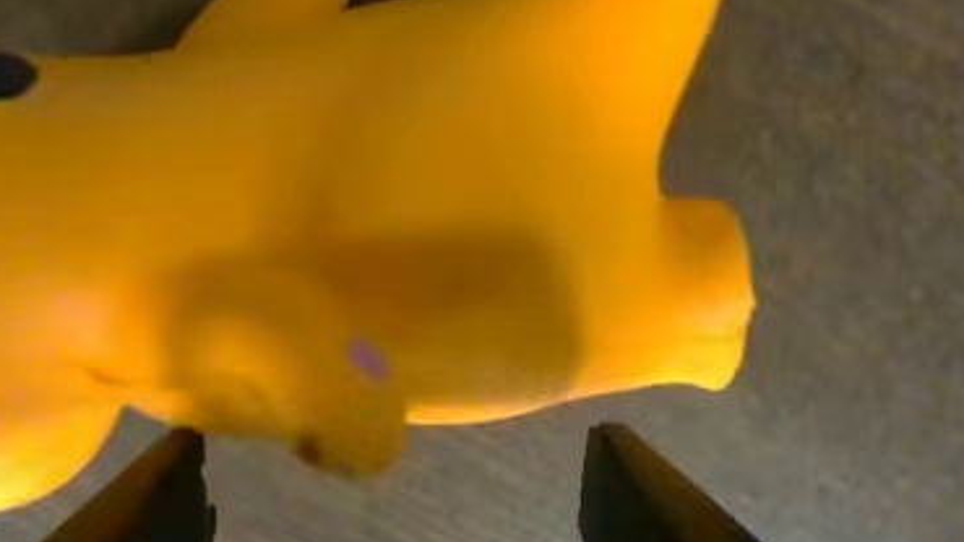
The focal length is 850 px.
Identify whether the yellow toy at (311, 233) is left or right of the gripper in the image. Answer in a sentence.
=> The yellow toy at (311, 233) is positioned to the gripper's left.
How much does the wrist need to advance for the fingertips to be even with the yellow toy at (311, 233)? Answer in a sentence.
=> The forward offset of the yellow toy at (311, 233) from the gripper's fingertips along the gripper's axis is 0.021 meters.
